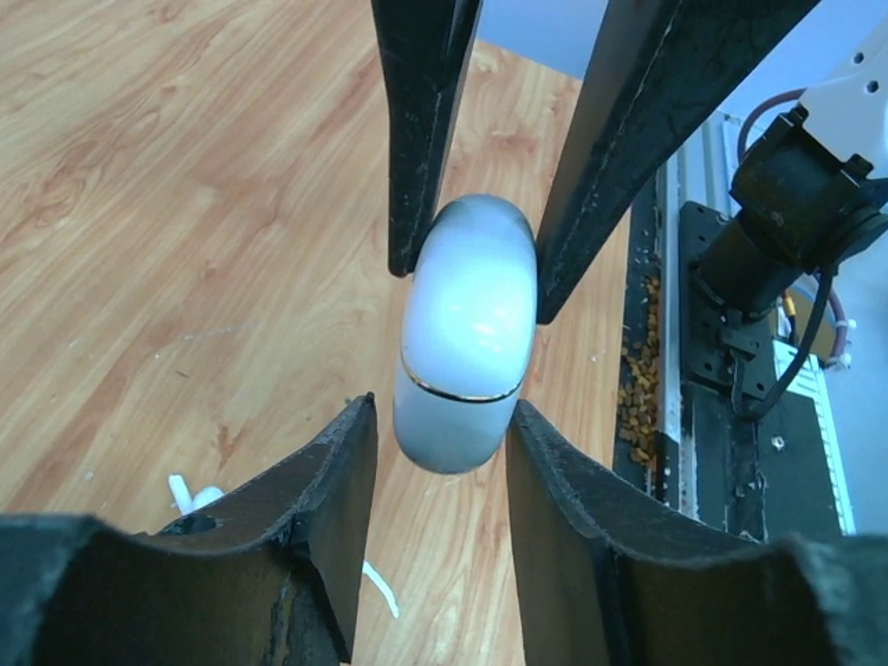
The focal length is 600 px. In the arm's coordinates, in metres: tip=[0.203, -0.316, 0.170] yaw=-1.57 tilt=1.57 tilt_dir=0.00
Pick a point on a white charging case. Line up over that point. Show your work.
White charging case: at (469, 319)
Where the gripper would land: (442, 408)
Gap right in the image ≈ -0.009 m (measured parallel to the ground, though from here the point appears right of the landing spot)
Gap up in the image ≈ -0.019 m (measured parallel to the ground, though from here the point appears above the landing spot)
Image right, in the arm's axes = (cos(yaw), sin(yaw)) = (cos(-1.57), sin(-1.57)) = (0.001, -1.000)
Image up, in the arm's axes = (-sin(yaw), cos(yaw)) = (1.000, 0.001)
Move = gap right × image right + gap up × image up = -0.009 × (0.001, -1.000) + (-0.019) × (1.000, 0.001) = (-0.019, 0.009) m
Target = tip + move = (0.203, -0.316) + (-0.019, 0.009) = (0.184, -0.307) m
Distance to move = √((-0.019)² + 0.009²) = 0.021 m
Lined up to begin with (within 0.02 m)? 0.021 ≥ 0.02, so no
